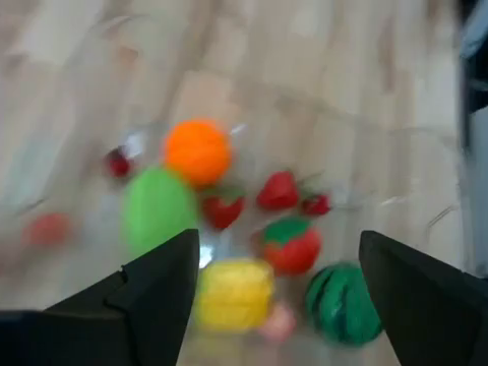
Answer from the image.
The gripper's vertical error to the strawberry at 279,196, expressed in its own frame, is 0.044 m down.
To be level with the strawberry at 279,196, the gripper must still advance 0.159 m.
